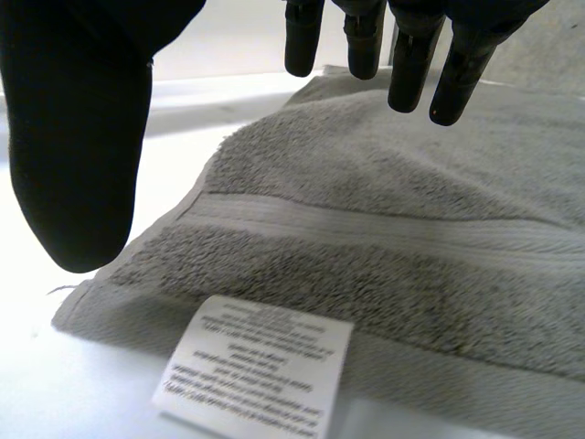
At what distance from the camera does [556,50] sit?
1.980 ft

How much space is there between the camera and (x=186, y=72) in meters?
0.56

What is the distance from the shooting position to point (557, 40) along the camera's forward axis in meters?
0.60
